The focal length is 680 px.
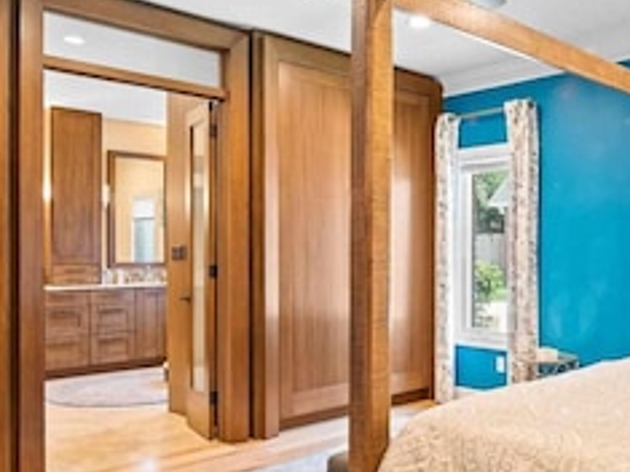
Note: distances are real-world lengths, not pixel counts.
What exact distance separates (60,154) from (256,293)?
13.1 feet

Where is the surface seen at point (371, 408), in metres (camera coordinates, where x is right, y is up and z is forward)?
(0.18, -0.49, 1.92)

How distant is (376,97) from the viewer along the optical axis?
1.93 meters

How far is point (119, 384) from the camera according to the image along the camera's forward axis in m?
6.77

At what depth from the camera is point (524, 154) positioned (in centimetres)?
478

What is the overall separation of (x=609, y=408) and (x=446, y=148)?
3.78 meters

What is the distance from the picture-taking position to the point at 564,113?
4.61m

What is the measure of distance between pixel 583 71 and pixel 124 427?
160 inches

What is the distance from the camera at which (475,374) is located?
5.31 meters

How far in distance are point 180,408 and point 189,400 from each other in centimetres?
32

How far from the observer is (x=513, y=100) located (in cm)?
493

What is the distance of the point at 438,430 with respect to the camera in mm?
1795

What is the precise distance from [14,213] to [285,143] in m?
1.64

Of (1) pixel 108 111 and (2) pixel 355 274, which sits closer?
(2) pixel 355 274

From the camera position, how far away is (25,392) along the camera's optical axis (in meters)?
3.87

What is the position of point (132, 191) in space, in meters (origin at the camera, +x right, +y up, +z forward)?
(-1.86, 0.47, 8.22)

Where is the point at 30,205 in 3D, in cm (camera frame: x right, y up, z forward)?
(-135, 15, 389)

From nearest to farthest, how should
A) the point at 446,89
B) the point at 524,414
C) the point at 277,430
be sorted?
1. the point at 524,414
2. the point at 277,430
3. the point at 446,89

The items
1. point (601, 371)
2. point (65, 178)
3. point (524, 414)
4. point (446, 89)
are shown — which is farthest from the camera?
point (65, 178)

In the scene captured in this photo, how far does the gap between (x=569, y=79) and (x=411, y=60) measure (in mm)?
1222

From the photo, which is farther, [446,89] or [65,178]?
[65,178]

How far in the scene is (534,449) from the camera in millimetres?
1544
